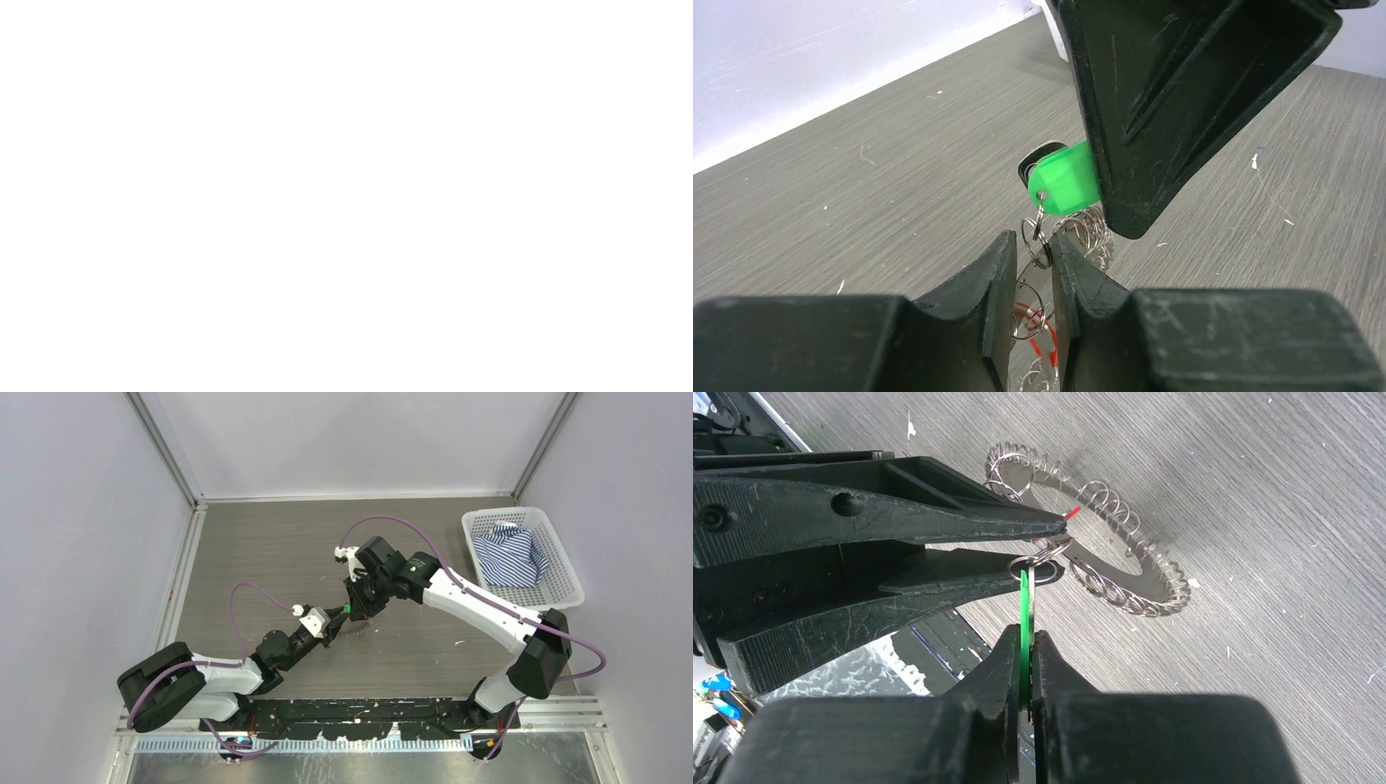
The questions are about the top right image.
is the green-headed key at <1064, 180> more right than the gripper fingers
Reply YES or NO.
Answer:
YES
